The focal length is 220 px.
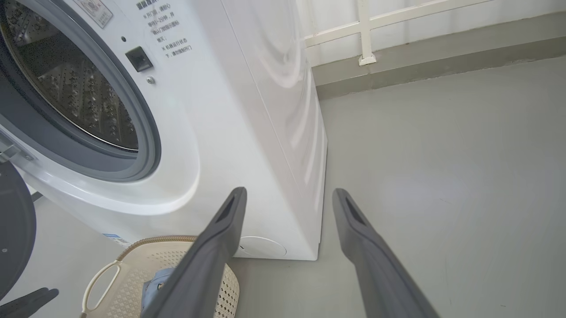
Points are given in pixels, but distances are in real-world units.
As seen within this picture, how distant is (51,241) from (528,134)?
162.4 centimetres

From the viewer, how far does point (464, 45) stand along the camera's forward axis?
786 millimetres

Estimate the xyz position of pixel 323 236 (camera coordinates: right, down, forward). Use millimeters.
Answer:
(92, 172, 489)

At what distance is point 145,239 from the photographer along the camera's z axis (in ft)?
1.594

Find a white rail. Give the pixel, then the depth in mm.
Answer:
[367, 26], 832 mm

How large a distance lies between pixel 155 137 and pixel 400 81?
88.7 centimetres

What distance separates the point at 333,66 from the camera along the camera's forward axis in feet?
3.290

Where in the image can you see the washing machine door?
(15,229)

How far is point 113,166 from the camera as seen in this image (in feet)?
1.266

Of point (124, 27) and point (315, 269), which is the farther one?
point (315, 269)

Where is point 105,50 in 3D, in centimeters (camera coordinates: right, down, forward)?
(-18.4, -11.4, 21.9)

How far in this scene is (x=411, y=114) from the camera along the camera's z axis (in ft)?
2.329

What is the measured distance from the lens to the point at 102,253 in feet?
2.263

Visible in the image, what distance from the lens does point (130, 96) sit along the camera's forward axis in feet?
0.817

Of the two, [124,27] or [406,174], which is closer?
[124,27]

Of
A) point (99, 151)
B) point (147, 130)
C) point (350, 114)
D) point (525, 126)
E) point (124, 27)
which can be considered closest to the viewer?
point (124, 27)

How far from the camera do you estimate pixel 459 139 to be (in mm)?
567

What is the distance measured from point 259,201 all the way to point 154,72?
20.6 cm

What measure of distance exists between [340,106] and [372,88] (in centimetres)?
15.3
